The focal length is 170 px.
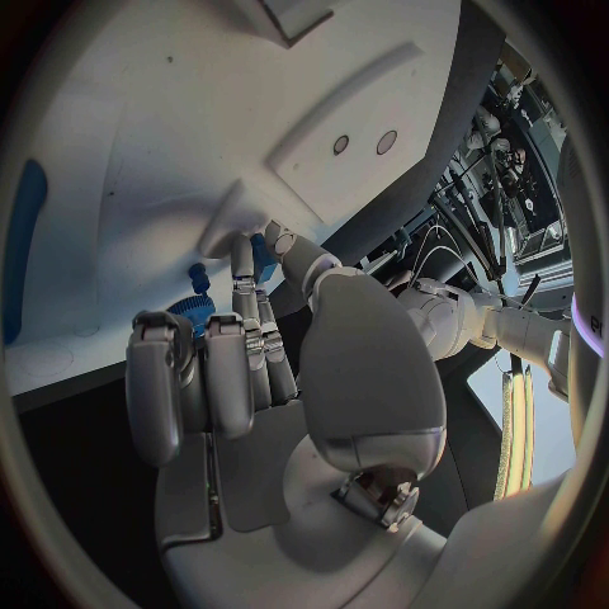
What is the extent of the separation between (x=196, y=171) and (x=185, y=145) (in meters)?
0.01

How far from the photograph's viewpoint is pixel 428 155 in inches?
7.17

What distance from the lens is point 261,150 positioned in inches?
3.08

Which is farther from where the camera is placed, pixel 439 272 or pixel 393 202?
pixel 439 272

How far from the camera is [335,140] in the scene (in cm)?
8.7

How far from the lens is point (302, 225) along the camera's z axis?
0.16 meters

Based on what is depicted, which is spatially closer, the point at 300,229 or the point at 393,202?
the point at 300,229

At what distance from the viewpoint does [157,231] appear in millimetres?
74

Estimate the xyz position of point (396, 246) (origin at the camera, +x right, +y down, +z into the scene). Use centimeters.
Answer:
(79.4, -37.3, 124.2)

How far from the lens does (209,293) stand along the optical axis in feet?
0.56

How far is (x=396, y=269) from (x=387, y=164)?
1.65 m

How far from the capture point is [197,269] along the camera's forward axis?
120 mm

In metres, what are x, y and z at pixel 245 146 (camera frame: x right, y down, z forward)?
(-0.027, -0.064, 0.071)

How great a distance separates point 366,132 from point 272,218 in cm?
8.6

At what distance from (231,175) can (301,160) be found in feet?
0.14

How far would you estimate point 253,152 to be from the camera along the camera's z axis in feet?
0.25

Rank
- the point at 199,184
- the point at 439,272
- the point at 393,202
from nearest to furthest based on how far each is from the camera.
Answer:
the point at 199,184 → the point at 393,202 → the point at 439,272

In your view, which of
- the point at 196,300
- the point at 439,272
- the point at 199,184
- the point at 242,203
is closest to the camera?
the point at 199,184

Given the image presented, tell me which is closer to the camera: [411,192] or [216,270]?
[216,270]

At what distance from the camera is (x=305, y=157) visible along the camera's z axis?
89mm

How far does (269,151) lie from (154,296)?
0.405ft

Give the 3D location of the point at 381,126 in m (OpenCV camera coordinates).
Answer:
(0.059, -0.102, 0.090)

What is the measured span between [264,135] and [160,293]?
12.3cm
